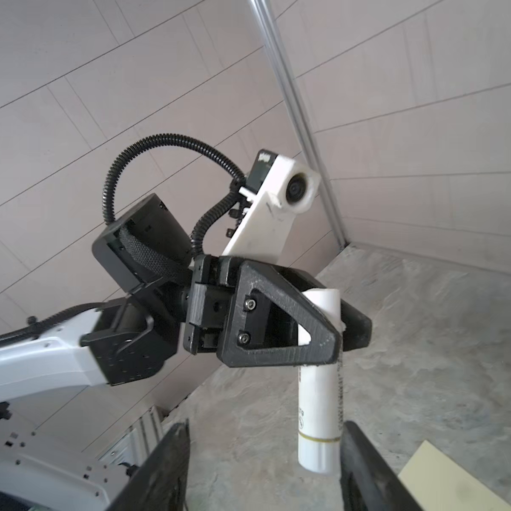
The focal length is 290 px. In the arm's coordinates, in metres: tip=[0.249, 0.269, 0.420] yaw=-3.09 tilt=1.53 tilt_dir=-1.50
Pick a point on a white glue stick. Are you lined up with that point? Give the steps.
White glue stick: at (320, 420)
Spot straight below the gripper: below the image
Error right in the image ≈ 0.009 m
Error up in the image ≈ 0.043 m
Image right, in the arm's axes = (cos(yaw), sin(yaw)) = (cos(-3.09), sin(-3.09)) = (-0.999, -0.052)
Image up, in the arm's axes = (-sin(yaw), cos(yaw)) = (0.052, -0.999)
Move = error right × image right + error up × image up = 0.009 × (-0.999, -0.052) + 0.043 × (0.052, -0.999) = (-0.007, -0.043) m
New position = tip + move = (0.249, 0.269) + (-0.007, -0.043) = (0.242, 0.226) m
Length of the move = √((-0.007)² + (-0.043)²) = 0.044 m
Lined up (within 0.02 m)? 0.044 ≥ 0.02, so no
